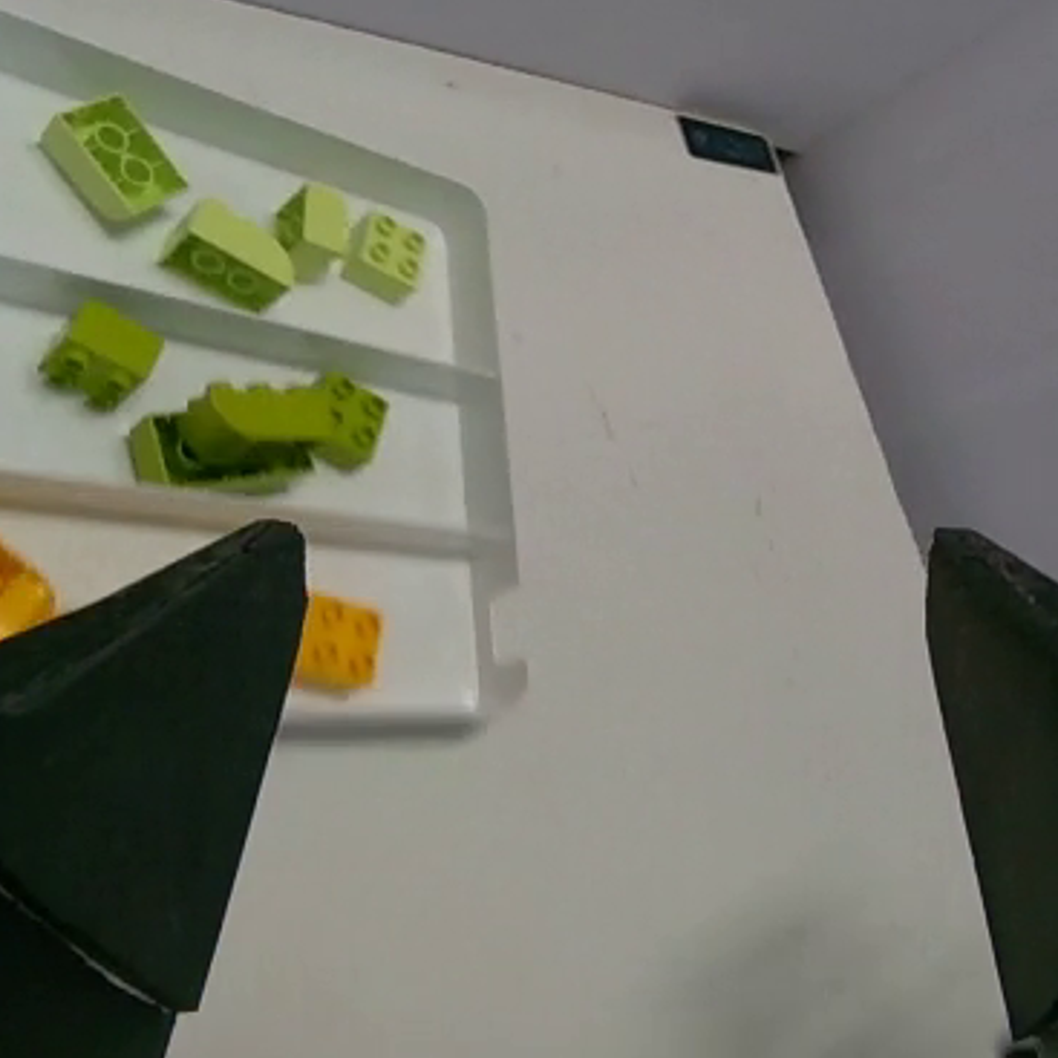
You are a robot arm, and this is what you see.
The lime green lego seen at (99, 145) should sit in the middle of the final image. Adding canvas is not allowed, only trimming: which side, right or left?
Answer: right
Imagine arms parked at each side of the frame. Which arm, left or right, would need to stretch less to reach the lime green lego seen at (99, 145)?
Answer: left
